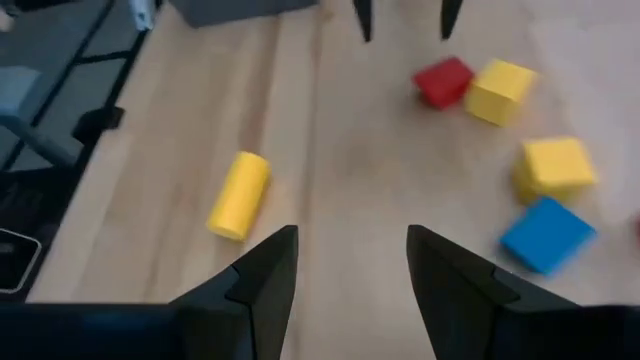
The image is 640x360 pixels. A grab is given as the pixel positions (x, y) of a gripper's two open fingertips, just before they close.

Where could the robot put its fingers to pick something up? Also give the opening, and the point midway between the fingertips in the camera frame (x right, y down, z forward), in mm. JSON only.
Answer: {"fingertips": [[464, 87], [534, 115]], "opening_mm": 54, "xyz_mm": [133, -61, 241]}

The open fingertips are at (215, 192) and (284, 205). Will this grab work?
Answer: Yes

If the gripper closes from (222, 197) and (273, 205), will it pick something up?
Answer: Yes

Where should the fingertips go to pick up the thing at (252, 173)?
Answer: [[217, 195], [280, 206]]

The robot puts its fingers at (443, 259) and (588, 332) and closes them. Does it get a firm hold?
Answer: No

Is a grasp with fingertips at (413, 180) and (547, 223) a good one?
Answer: No

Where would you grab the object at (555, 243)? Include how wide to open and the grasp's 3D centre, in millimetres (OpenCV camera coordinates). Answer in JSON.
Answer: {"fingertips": [[484, 205], [620, 228]], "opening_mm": 71, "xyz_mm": [138, 20, 195]}

